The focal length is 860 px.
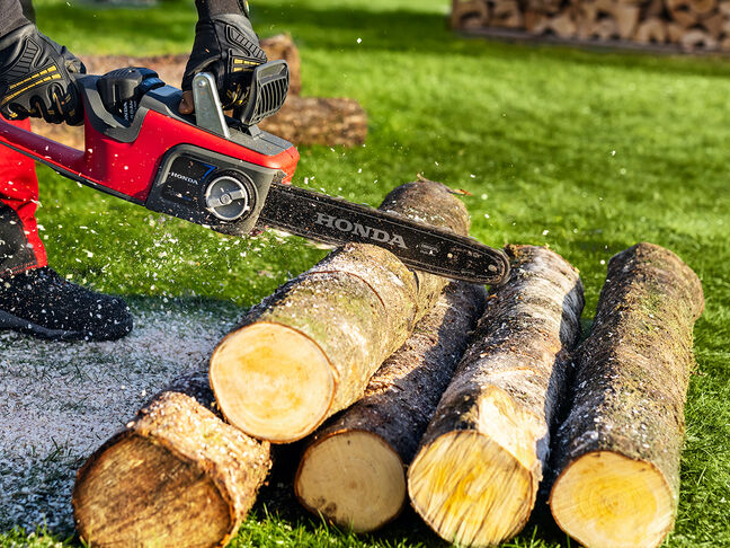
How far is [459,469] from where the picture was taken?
83.8 inches

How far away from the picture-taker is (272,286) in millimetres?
4004

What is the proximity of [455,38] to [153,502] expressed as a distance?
1140cm

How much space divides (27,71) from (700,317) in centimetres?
314

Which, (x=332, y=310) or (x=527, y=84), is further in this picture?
(x=527, y=84)

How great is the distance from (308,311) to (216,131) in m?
0.67

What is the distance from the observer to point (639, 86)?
10.1m

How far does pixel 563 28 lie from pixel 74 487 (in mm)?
11634

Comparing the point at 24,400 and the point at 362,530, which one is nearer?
the point at 362,530

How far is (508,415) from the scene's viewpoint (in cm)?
225

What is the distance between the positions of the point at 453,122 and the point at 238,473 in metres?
5.99

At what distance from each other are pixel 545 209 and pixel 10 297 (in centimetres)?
348

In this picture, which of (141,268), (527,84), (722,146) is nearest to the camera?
(141,268)

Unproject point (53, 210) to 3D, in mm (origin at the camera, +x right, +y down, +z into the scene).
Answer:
(-1702, -348, 4620)

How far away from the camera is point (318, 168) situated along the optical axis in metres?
5.77

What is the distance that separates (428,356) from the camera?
2809 millimetres

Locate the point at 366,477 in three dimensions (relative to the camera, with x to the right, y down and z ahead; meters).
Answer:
(0.00, 0.53, 2.26)

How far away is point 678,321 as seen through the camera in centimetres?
323

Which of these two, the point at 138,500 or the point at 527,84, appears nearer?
the point at 138,500

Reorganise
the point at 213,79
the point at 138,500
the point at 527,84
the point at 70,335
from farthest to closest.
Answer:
1. the point at 527,84
2. the point at 70,335
3. the point at 213,79
4. the point at 138,500

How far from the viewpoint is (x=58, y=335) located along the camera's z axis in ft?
10.7

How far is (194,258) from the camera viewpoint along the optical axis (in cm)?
398

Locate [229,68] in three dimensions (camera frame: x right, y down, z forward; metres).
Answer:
(-0.40, -0.61, 2.53)
